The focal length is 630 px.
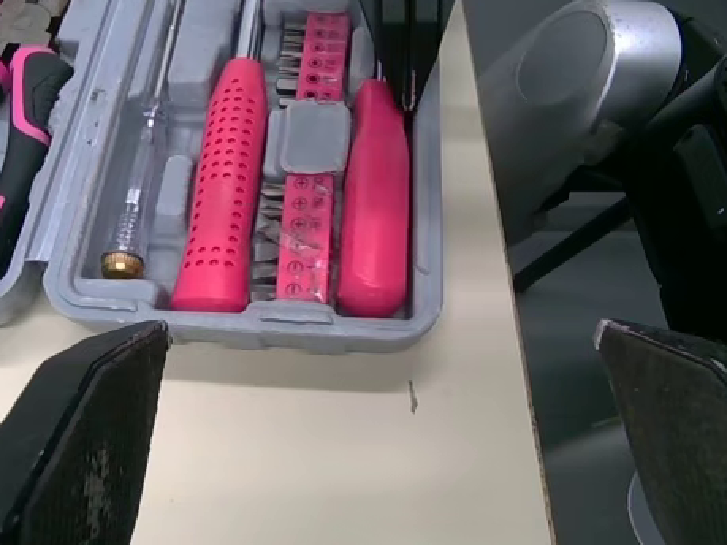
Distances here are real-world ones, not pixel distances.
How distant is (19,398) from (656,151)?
0.999ft

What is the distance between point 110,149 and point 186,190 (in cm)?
2.8

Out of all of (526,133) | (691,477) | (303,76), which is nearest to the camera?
(691,477)

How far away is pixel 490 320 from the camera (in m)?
0.207

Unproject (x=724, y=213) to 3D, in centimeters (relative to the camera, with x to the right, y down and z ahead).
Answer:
(14.8, -2.4, 26.2)

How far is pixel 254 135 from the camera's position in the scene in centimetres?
21.3

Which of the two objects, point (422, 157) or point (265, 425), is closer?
point (265, 425)

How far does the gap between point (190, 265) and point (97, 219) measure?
0.035 meters

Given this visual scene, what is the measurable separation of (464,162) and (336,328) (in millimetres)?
93

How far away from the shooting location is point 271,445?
0.605 feet

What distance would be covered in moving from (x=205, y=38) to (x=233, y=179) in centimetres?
6.8

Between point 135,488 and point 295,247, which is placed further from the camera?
point 295,247

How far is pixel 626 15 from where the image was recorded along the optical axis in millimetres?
327

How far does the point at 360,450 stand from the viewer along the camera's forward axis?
0.185 meters

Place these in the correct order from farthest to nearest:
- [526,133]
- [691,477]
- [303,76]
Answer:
[526,133] > [303,76] > [691,477]

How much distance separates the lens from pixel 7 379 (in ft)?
0.619

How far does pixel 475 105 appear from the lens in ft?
0.823

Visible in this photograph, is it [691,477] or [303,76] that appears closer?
[691,477]

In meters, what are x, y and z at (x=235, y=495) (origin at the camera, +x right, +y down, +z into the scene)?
(-0.037, 0.064, 0.177)

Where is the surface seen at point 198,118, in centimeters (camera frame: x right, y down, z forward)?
(-6.1, -5.7, 22.8)

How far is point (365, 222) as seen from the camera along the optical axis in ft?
0.635

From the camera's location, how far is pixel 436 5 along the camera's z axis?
197 mm

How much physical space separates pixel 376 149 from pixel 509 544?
0.413 feet
